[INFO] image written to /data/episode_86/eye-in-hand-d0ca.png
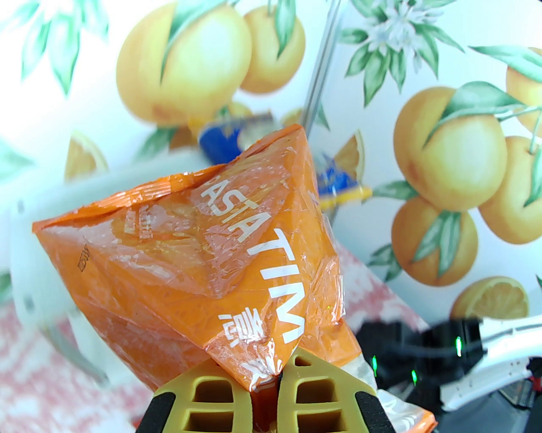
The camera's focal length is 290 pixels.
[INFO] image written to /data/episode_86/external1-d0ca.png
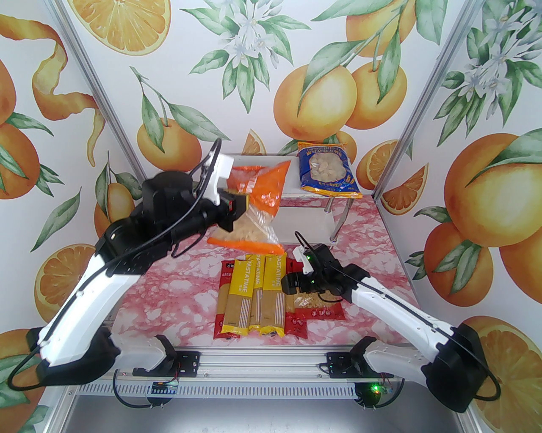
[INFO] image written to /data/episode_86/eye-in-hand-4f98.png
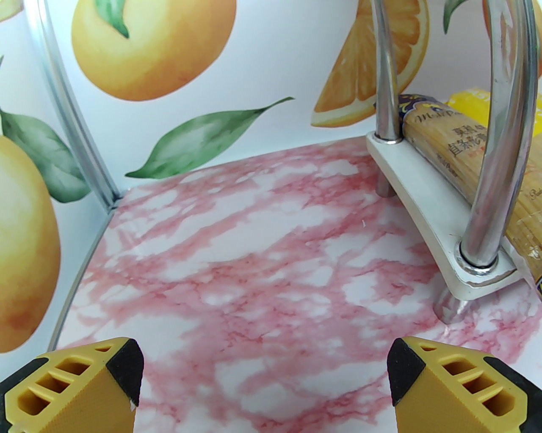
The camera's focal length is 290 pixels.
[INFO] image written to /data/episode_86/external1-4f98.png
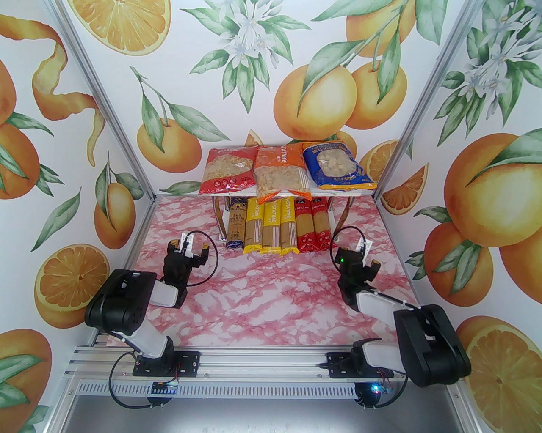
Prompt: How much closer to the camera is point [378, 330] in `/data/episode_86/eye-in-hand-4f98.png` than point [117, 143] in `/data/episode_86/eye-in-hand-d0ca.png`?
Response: 338mm

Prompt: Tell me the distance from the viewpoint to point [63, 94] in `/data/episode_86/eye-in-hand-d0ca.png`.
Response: about 369mm

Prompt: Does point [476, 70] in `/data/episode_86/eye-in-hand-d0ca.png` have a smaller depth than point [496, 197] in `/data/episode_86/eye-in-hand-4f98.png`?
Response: no

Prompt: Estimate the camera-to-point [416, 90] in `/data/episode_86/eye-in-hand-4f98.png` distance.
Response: about 381mm

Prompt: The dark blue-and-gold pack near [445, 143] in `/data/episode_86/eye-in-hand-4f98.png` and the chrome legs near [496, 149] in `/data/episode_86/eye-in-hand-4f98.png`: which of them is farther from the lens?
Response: the dark blue-and-gold pack

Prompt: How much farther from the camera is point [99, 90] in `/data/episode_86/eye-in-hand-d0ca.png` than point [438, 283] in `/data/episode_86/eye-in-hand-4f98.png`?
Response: 226mm

